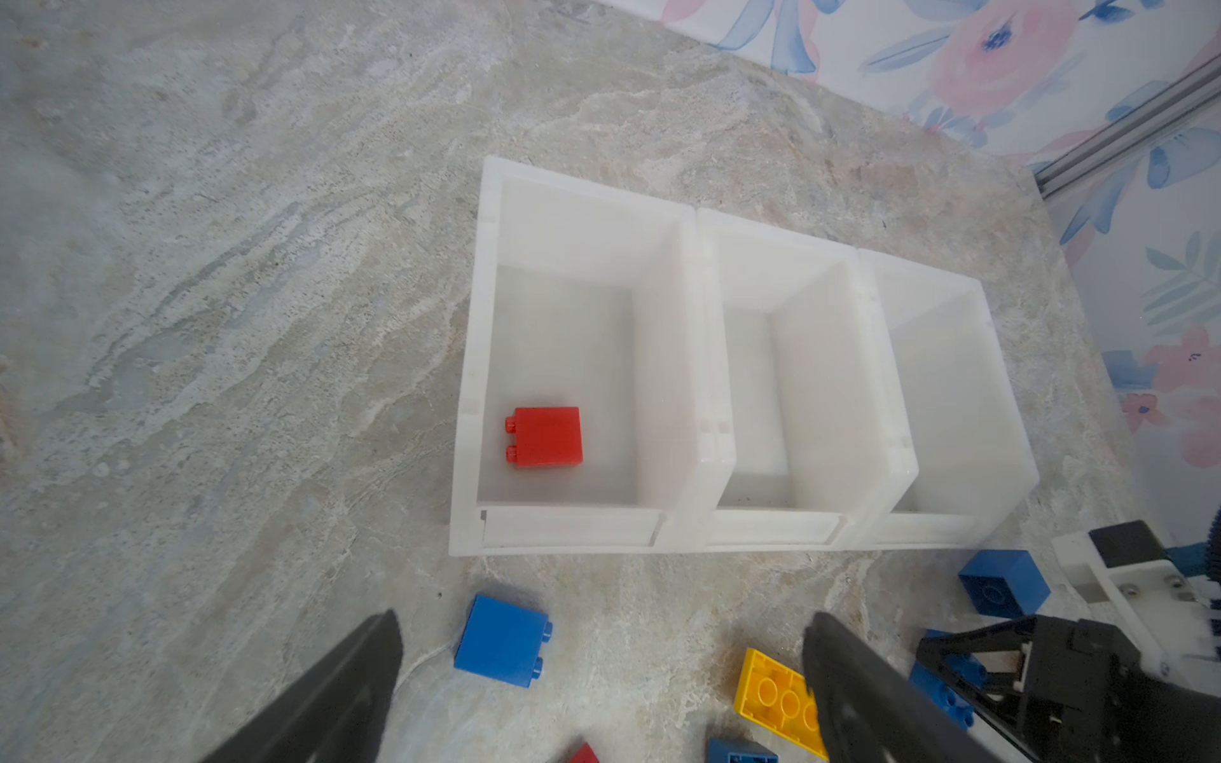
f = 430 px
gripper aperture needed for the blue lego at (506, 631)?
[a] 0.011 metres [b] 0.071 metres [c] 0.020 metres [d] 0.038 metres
d
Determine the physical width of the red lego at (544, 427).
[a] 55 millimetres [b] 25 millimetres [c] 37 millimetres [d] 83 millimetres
c
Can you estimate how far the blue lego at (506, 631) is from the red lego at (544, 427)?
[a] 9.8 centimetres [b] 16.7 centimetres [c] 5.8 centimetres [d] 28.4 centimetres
a
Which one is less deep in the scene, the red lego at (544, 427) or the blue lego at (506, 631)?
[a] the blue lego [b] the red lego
a
